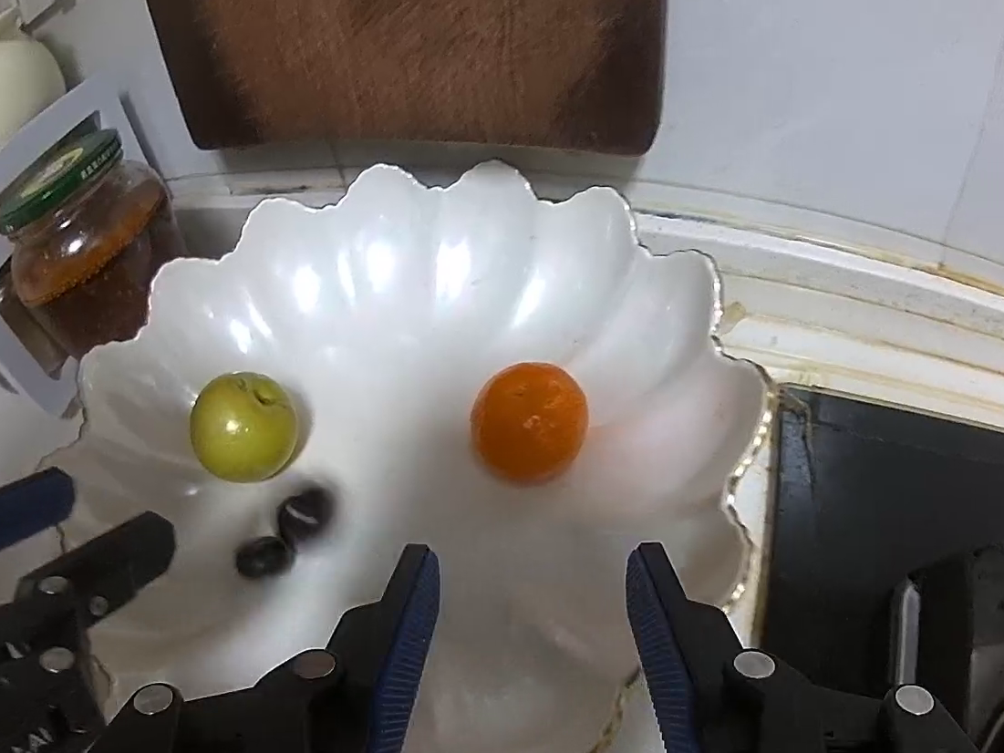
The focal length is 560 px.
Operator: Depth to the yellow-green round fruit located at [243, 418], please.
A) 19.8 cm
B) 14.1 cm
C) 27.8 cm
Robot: A
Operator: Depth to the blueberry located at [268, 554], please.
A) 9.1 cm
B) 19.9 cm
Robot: B
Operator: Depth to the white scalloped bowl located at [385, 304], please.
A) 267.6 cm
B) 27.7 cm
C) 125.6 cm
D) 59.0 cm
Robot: B
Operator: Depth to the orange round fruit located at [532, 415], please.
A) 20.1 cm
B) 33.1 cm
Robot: A
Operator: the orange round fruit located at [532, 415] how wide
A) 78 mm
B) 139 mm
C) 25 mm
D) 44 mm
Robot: D
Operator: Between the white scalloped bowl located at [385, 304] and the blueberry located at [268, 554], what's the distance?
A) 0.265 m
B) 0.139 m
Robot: B
